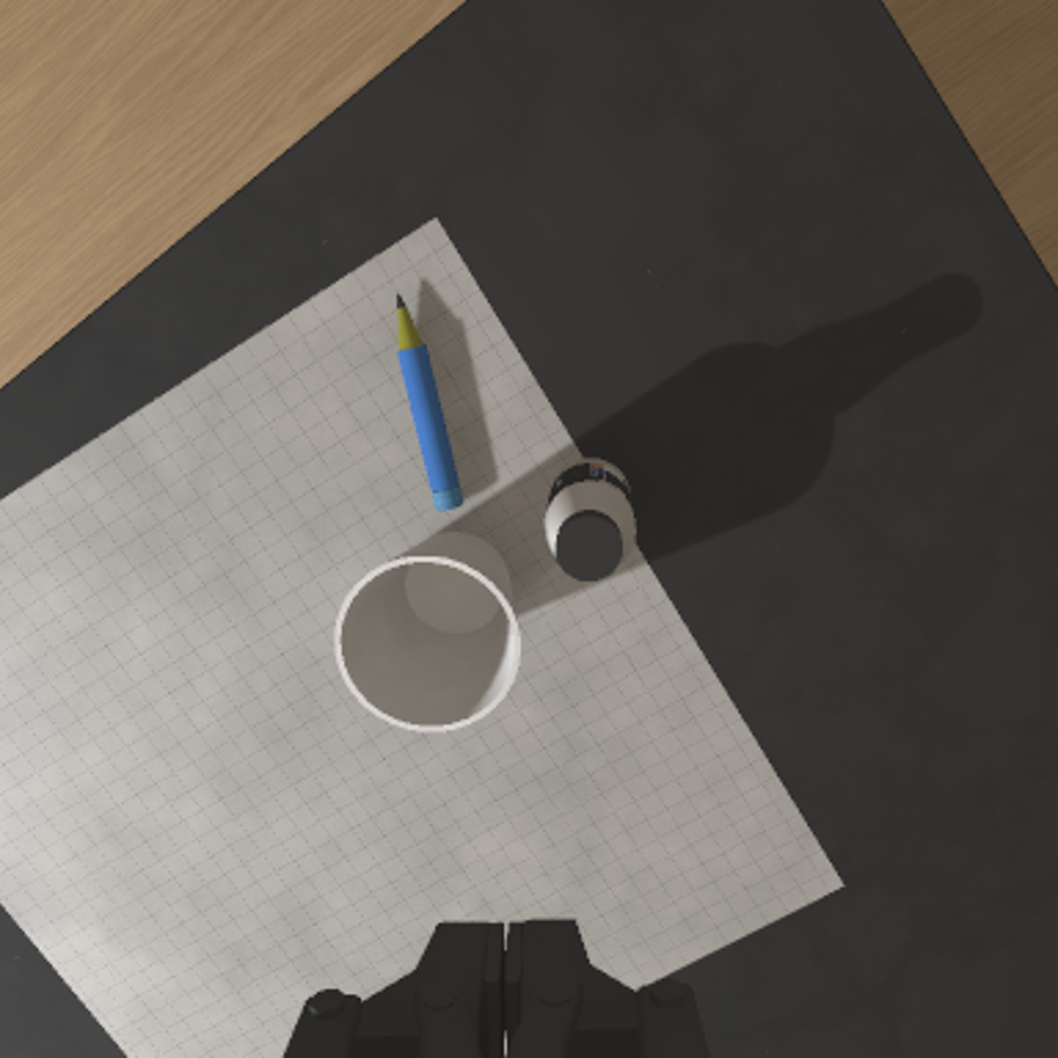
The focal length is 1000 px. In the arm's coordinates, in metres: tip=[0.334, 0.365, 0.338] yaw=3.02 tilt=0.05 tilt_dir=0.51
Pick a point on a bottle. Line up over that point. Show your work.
Bottle: pixel (590, 519)
Where the gripper would land: (565, 515)
Offset right in the picture ≈ 0.012 m
Offset up in the picture ≈ 0.002 m
Picture right, in the arm's axes = (cos(yaw), sin(yaw)) = (cos(3.02), sin(3.02)) = (-0.993, 0.121)
Picture up, in the arm's axes = (-sin(yaw), cos(yaw)) = (-0.121, -0.993)
Move = offset right × picture right + offset up × picture up = 0.012 × (-0.993, 0.121) + 0.002 × (-0.121, -0.993) = (-0.012, -0.001) m
New position = tip + move = (0.334, 0.365) + (-0.012, -0.001) = (0.322, 0.364) m
Distance to move = √((-0.012)² + (-0.001)²) = 0.012 m
Lined up already (within 0.02 m)? 0.012 < 0.02, so yes
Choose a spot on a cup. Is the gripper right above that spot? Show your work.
Cup: pixel (431, 635)
Where the gripper would land: (565, 515)
Offset right in the picture ≈ -0.078 m
Offset up in the picture ≈ -0.085 m
Picture right, in the arm's axes = (cos(yaw), sin(yaw)) = (cos(3.02), sin(3.02)) = (-0.993, 0.121)
Picture up, in the arm's axes = (-sin(yaw), cos(yaw)) = (-0.121, -0.993)
Move = offset right × picture right + offset up × picture up = -0.078 × (-0.993, 0.121) + (-0.085) × (-0.121, -0.993) = (0.088, 0.075) m
New position = tip + move = (0.334, 0.365) + (0.088, 0.075) = (0.422, 0.440) m
Distance to move = √(0.088² + 0.075²) = 0.116 m
Lined up (within 0.02 m)? 0.116 ≥ 0.02, so no
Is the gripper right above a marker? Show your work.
Marker: pixel (428, 411)
Where the gripper would land: (565, 515)
Offset right in the picture ≈ -0.073 m
Offset up in the picture ≈ 0.039 m
Picture right, in the arm's axes = (cos(yaw), sin(yaw)) = (cos(3.02), sin(3.02)) = (-0.993, 0.121)
Picture up, in the arm's axes = (-sin(yaw), cos(yaw)) = (-0.121, -0.993)
Move = offset right × picture right + offset up × picture up = -0.073 × (-0.993, 0.121) + 0.039 × (-0.121, -0.993) = (0.068, -0.048) m
New position = tip + move = (0.334, 0.365) + (0.068, -0.048) = (0.402, 0.317) m
Distance to move = √(0.068² + (-0.048)²) = 0.083 m
Lined up (within 0.02 m)? 0.083 ≥ 0.02, so no
